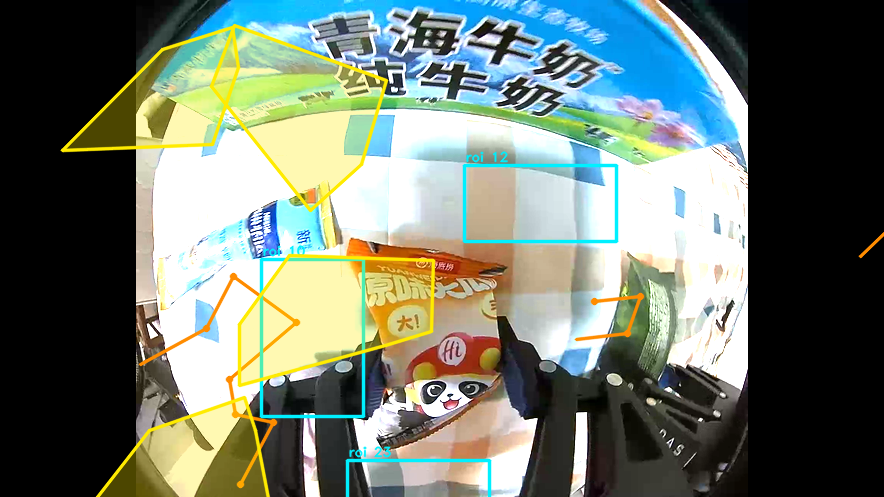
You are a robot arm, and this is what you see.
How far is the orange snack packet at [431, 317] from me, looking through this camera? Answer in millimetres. From the viewpoint of this photo, the orange snack packet at [431, 317] is 90 mm away.
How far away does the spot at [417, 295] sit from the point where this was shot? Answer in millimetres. The depth of the spot at [417, 295] is 94 mm.
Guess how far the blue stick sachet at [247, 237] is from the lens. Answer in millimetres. In camera coordinates, the blue stick sachet at [247, 237] has a depth of 104 mm.
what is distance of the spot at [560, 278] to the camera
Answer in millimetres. The z-distance from the camera to the spot at [560, 278] is 126 mm.
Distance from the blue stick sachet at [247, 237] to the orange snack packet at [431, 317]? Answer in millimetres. The actual distance between the orange snack packet at [431, 317] and the blue stick sachet at [247, 237] is close to 119 mm.
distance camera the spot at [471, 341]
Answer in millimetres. Along the camera's viewing axis, the spot at [471, 341] is 89 mm out.
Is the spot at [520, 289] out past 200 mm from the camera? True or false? False
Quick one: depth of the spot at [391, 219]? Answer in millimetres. The z-distance from the camera to the spot at [391, 219] is 116 mm.
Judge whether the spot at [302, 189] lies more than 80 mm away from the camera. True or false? True
